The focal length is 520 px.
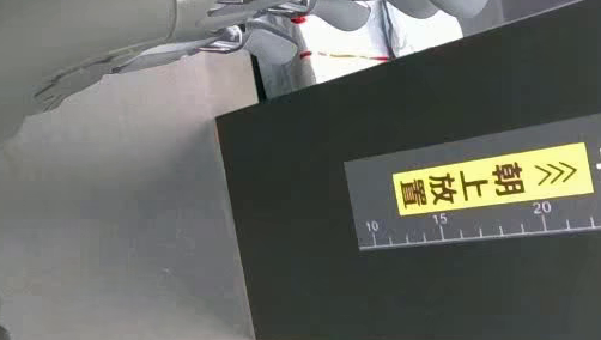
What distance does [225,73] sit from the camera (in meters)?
0.337

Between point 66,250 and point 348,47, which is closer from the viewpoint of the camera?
point 66,250

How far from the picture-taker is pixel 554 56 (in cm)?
19.9

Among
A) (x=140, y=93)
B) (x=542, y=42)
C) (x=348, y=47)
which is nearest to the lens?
(x=542, y=42)

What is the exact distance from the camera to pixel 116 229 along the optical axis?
25.3cm

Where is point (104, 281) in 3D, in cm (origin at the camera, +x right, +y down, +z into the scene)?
(-8.9, 5.1, 24.3)

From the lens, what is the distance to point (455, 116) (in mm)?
227

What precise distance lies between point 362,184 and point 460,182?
0.052m

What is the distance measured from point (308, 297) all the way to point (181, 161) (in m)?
0.104

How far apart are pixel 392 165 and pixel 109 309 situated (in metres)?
0.147

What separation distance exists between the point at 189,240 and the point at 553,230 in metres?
0.184

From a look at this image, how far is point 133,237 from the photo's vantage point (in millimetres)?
260

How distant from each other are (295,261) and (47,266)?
12.3 centimetres

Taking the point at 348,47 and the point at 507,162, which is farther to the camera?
the point at 348,47

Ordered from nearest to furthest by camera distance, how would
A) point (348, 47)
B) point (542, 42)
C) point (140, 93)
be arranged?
point (542, 42), point (140, 93), point (348, 47)

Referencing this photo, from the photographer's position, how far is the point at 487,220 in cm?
22.2

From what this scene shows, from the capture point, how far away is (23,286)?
214mm

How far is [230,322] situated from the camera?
0.990ft

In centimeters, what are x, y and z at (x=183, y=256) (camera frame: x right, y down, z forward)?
(-6.2, 4.6, 28.3)

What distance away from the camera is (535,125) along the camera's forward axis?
205 mm

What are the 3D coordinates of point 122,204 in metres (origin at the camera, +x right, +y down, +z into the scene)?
(-0.086, 0.016, 0.258)

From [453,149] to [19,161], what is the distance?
18.5 centimetres

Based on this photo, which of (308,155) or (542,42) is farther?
(308,155)
